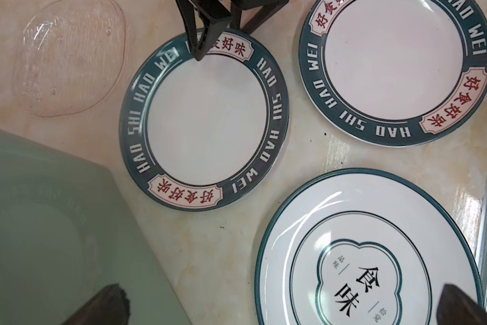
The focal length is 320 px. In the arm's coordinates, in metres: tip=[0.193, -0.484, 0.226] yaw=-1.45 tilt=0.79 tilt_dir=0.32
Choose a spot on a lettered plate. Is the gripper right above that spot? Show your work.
Lettered plate: at (362, 250)
Where the gripper would land: (321, 250)
Gap right in the picture ~ 0.036 m
Gap up in the picture ~ 0.001 m
Picture right, in the arm's axes = (cos(yaw), sin(yaw)) = (cos(-1.45), sin(-1.45)) = (0.121, -0.993)
Picture up, in the arm's axes = (-sin(yaw), cos(yaw)) = (0.993, 0.121)
Move = gap right * picture right + gap up * picture up = 0.036 * (0.121, -0.993) + 0.001 * (0.993, 0.121) = (0.005, -0.036) m
Target = tip + move = (0.193, -0.484) + (0.005, -0.036) = (0.198, -0.520) m
Length of the move = sqrt(0.005**2 + (-0.036)**2) = 0.036 m
Lined up (within 0.02 m)? 0.036 >= 0.02, so no
